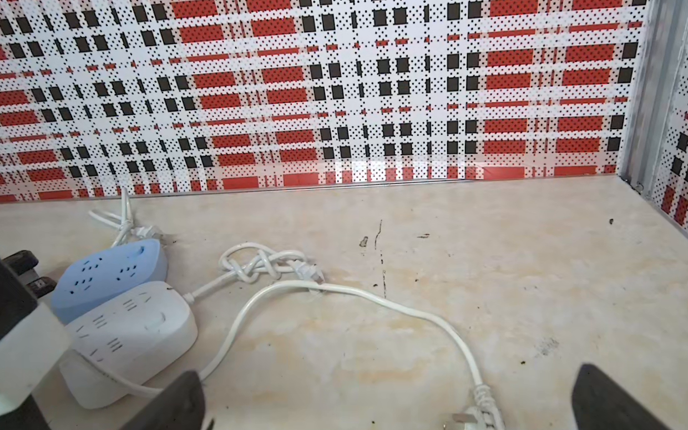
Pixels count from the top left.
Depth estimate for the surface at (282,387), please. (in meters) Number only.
0.324

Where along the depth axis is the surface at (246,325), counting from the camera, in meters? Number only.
0.389

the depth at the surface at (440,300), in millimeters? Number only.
373

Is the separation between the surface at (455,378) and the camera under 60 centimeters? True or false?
true

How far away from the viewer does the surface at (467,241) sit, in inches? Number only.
17.5

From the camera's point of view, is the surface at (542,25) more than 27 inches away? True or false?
false

